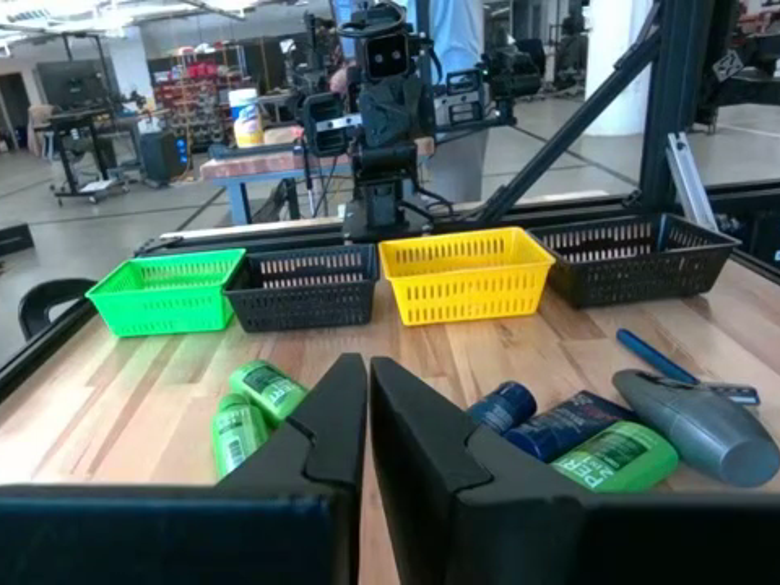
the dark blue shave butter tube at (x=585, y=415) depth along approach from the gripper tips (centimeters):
20
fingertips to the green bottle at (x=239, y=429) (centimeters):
27
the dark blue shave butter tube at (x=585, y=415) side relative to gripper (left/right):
right
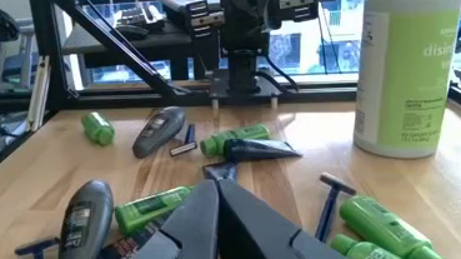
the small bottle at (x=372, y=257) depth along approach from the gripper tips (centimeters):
16
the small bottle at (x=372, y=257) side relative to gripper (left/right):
right
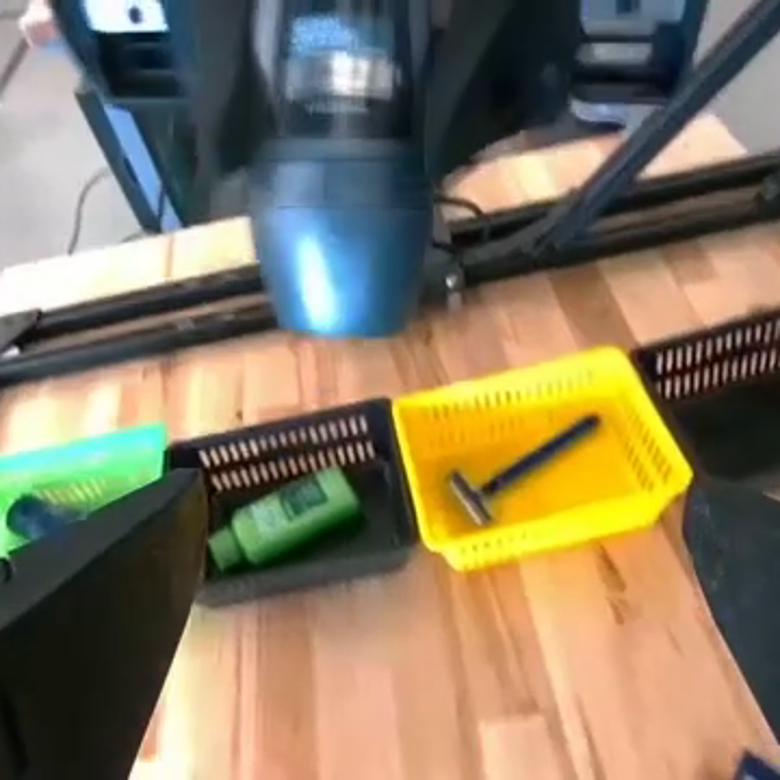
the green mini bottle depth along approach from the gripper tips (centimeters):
30
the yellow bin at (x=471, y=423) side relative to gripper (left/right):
right
